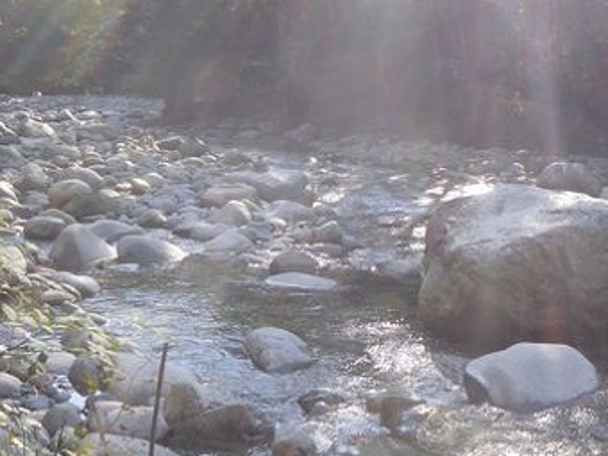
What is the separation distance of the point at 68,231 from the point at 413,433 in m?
4.51

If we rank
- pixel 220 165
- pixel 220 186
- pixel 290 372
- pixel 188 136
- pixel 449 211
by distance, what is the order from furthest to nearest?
pixel 188 136 → pixel 220 165 → pixel 220 186 → pixel 449 211 → pixel 290 372

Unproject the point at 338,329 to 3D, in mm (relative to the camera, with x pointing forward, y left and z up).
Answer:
(6644, -229, -652)

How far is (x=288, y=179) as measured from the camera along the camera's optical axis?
1262 centimetres

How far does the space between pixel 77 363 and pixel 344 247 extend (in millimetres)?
3919

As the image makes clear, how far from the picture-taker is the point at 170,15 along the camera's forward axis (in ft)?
89.6

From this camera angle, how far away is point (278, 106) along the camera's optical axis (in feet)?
68.4

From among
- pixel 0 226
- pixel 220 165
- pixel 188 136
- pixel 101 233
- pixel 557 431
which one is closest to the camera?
pixel 0 226

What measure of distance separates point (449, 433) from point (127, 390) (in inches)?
61.3

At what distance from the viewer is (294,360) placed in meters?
5.88

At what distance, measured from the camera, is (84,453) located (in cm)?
233

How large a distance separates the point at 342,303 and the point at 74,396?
101 inches

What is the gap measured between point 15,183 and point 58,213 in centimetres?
215

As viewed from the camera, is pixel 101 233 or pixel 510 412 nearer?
pixel 510 412

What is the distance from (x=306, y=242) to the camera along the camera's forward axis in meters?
9.17

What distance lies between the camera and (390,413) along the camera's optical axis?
5131 millimetres

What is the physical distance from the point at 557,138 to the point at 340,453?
11.6m

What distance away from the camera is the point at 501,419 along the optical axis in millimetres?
5068

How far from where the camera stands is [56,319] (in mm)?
2102

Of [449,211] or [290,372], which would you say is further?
[449,211]

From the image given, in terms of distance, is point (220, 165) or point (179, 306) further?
point (220, 165)

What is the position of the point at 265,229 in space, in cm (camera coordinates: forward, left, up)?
(968, 36, -1)

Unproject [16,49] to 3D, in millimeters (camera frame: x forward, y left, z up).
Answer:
(31723, 8804, 5523)
